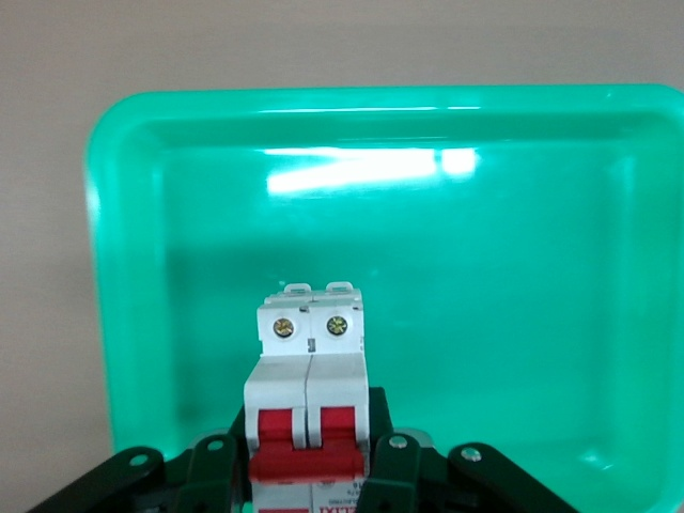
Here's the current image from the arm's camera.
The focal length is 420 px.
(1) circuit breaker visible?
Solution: yes
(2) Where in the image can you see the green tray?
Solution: (513,268)
